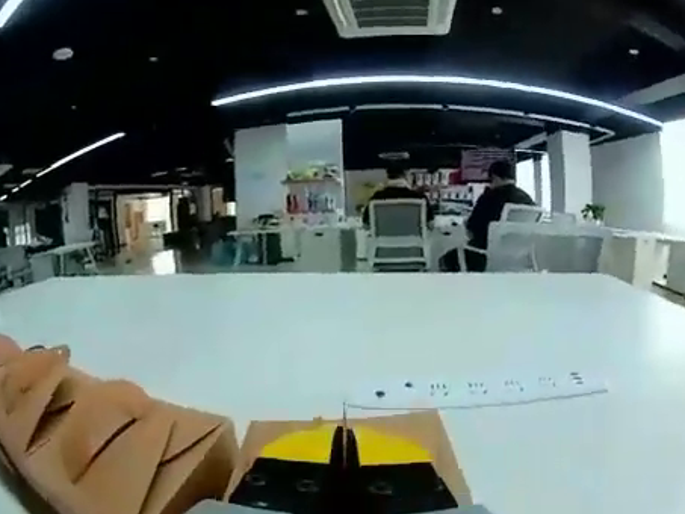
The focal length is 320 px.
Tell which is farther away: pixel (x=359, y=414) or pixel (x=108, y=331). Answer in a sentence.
Comparing how far pixel (x=359, y=414) and pixel (x=108, y=331) are from the camera, the farther is pixel (x=108, y=331).

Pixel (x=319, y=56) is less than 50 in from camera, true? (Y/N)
N

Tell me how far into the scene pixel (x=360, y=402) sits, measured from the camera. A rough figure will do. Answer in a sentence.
The depth of pixel (x=360, y=402) is 11 in.

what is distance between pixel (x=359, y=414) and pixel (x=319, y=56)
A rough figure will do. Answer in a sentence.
The 3D distance between pixel (x=359, y=414) and pixel (x=319, y=56) comes to 135 in.

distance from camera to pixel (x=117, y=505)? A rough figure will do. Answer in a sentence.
The range from the camera to pixel (x=117, y=505) is 3 in.

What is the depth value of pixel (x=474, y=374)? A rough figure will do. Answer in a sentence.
The z-distance from the camera to pixel (x=474, y=374) is 13 in.

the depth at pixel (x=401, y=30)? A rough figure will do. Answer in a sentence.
In this image, the depth of pixel (x=401, y=30) is roughly 83 in.

